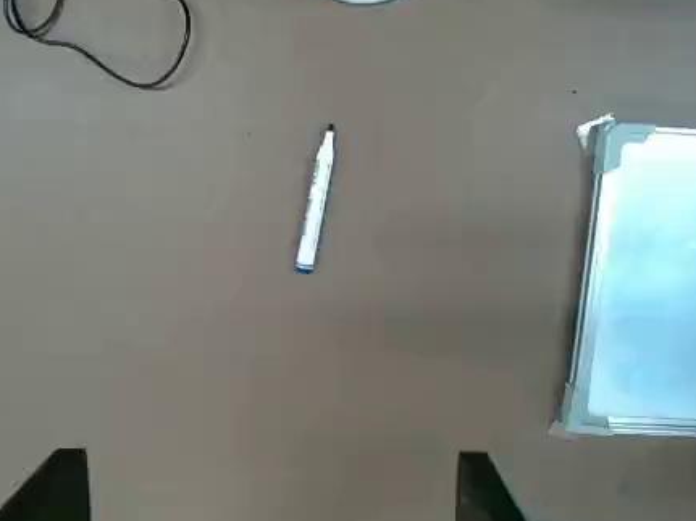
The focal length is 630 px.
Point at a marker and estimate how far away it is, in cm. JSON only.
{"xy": [314, 202], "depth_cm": 57.0}
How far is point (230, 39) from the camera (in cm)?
55.6
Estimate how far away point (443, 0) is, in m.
0.554
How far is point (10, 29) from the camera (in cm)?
55.1
